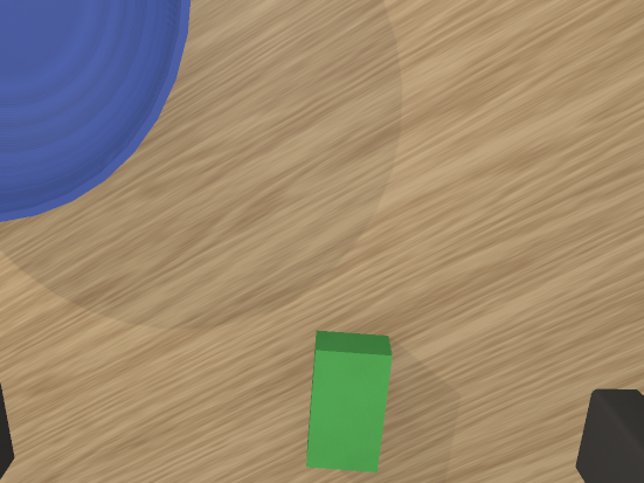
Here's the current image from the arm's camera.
distance gripper fingertips→the block?

182 millimeters

Where is the spot at pixel <318, 154> relative to my fingertips, in my own frame?

8 millimeters to the right, 11 millimeters up, 175 millimeters forward

What's the lateral misalignment of the spot at pixel <560, 295> relative to the jaws?

116 millimeters to the right

